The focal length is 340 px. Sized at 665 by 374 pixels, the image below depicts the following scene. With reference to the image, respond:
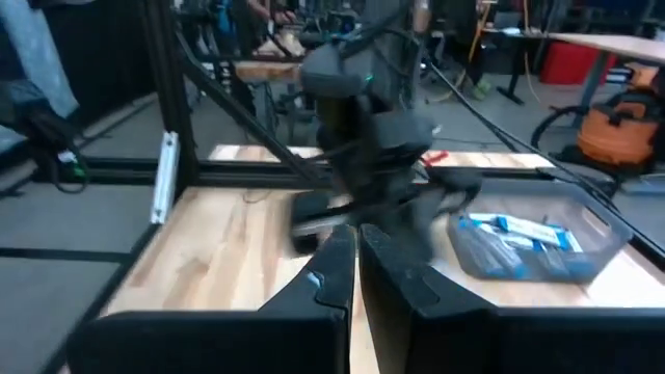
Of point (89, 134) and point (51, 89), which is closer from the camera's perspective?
point (51, 89)

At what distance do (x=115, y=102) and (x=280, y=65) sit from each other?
96.59 inches

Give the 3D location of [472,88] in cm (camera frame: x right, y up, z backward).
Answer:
(173.5, 117.2, -415.8)

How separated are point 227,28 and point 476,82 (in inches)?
131.67

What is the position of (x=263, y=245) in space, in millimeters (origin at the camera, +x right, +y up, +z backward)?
(-97, -88, -488)

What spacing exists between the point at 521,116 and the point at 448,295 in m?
4.010

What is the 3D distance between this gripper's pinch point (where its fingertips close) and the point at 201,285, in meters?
0.368

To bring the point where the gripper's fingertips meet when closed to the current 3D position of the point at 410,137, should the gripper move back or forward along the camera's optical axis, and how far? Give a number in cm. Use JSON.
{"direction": "forward", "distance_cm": 15.1}

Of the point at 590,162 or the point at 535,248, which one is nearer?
the point at 535,248

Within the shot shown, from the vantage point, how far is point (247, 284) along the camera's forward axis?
42.4 centimetres

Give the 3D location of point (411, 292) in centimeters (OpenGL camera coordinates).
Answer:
(1.6, -2.1, -6.5)

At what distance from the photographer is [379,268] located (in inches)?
3.14

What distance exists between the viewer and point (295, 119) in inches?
115.30

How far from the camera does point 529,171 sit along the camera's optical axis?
680 mm

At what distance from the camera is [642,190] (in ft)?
7.651

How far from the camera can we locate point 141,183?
0.614 metres

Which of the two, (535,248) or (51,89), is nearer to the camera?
(535,248)

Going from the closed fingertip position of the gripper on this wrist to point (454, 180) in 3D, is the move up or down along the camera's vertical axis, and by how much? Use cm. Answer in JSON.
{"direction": "up", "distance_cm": 2.2}

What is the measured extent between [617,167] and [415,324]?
3.299 m

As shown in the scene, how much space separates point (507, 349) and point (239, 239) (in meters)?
0.490

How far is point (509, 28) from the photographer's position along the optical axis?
3.853 meters

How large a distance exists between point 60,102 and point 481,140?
10.917 ft

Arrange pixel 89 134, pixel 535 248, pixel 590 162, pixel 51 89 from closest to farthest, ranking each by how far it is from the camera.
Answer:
pixel 535 248
pixel 51 89
pixel 590 162
pixel 89 134

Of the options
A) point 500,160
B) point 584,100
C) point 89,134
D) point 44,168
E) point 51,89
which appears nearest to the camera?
point 44,168

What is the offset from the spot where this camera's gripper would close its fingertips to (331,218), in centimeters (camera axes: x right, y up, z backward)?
(-1.0, -0.8, -15.6)

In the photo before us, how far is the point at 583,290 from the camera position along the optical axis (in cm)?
43.1

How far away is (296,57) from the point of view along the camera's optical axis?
5.332 feet
